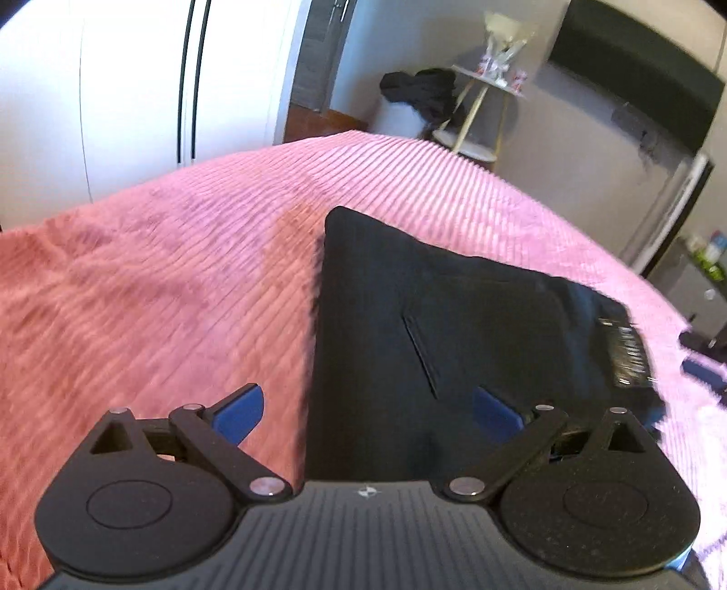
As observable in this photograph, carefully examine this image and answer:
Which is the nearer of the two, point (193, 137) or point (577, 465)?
point (577, 465)

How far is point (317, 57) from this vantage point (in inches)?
80.75

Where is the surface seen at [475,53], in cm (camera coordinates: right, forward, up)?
(64.5, 160.4, 162.7)

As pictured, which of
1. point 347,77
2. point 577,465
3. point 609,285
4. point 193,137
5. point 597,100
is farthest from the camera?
point 347,77

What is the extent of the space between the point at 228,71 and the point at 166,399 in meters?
1.373

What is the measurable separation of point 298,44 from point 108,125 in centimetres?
92.3

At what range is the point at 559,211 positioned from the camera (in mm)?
1894

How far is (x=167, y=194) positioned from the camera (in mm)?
381

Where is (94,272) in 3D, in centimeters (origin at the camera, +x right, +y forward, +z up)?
(-28.0, 26.4, 4.3)

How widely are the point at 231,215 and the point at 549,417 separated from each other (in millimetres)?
387

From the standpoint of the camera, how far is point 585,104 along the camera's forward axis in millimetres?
1434

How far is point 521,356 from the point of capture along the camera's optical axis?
27.2 centimetres

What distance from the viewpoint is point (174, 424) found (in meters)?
0.083

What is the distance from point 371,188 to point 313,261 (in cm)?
21.9

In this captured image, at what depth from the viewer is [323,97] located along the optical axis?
2.264m

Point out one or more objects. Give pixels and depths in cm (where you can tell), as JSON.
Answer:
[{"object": "pink ribbed bedspread", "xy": [159, 282], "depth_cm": 27.9}, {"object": "small side table", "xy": [470, 119], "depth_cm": 163.8}, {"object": "black pants", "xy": [454, 327]}, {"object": "dark cabinet", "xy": [692, 292]}]

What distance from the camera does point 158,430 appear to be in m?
0.084

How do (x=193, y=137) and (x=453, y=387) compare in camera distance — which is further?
(x=193, y=137)
